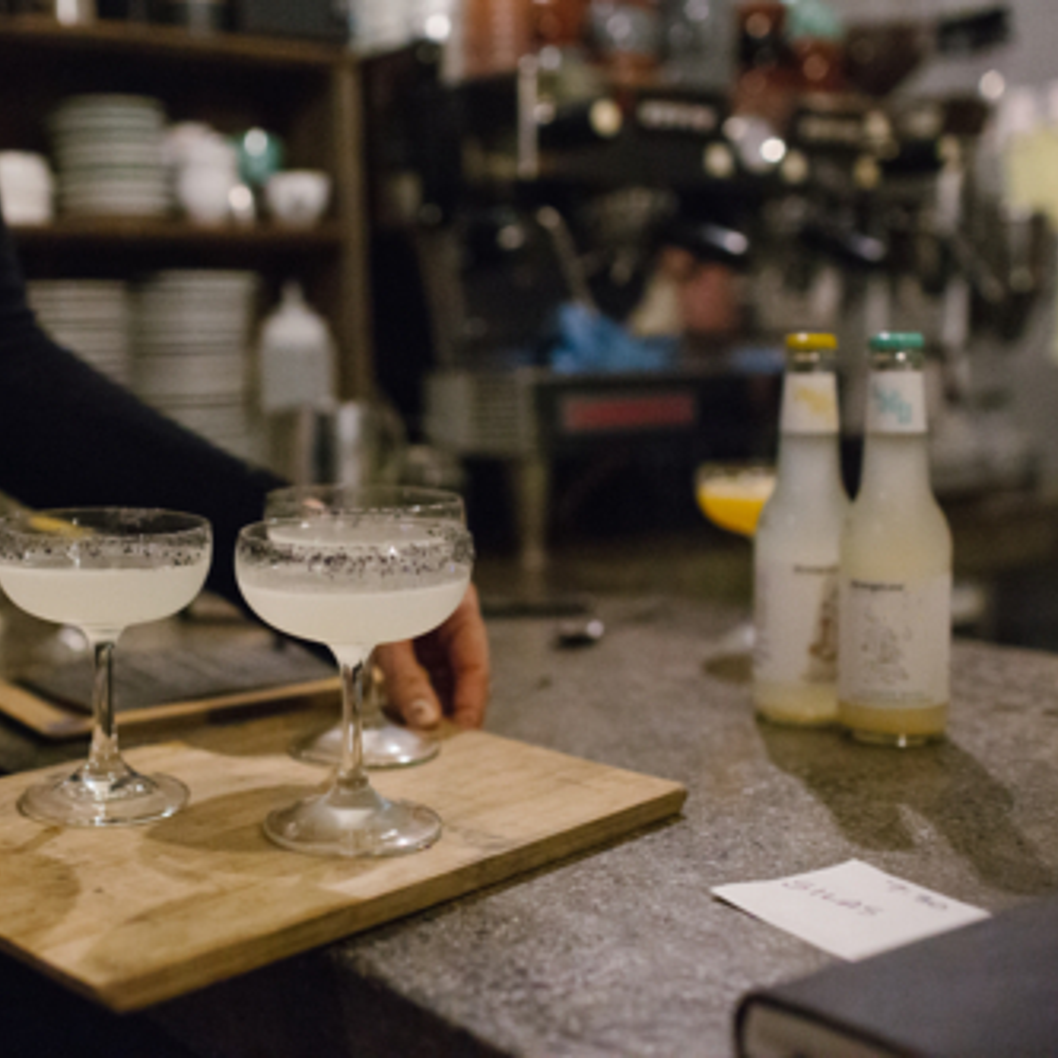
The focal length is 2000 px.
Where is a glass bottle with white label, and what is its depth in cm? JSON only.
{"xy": [894, 567], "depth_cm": 103.5}
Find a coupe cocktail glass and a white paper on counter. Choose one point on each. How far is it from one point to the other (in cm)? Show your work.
Coupe cocktail glass: pixel (351, 624), depth ≈ 90.0 cm
White paper on counter: pixel (849, 910), depth ≈ 84.1 cm
Gap across the image ≈ 24.0 cm
Depth gap = 90.0 - 84.1 = 5.9 cm
Distance = √(gap across the image² + depth gap²) = √(24.0² + 5.9²) = 24.7 cm
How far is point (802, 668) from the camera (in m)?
1.115
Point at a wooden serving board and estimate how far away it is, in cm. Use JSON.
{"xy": [252, 884], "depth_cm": 85.0}
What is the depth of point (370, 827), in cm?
90.3
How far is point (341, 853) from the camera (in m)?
0.883
